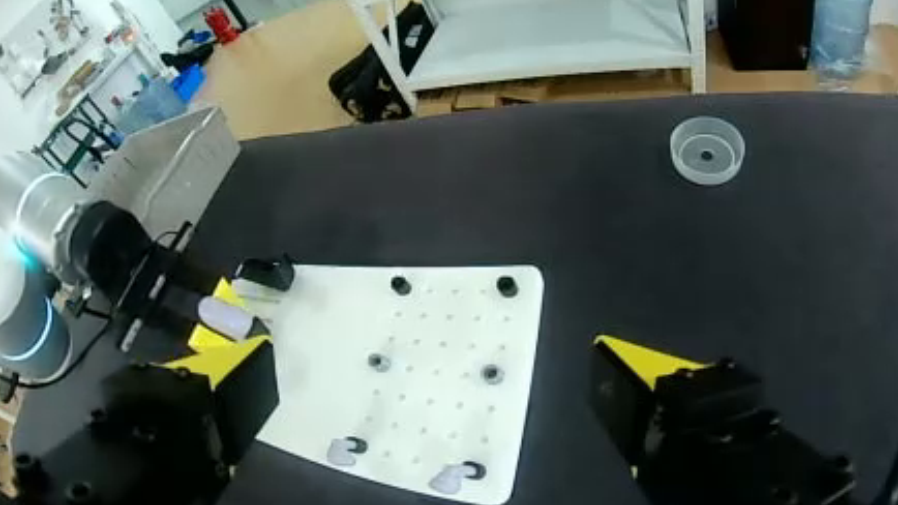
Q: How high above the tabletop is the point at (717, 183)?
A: 0.0 centimeters
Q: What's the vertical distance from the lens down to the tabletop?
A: 26.0 centimeters
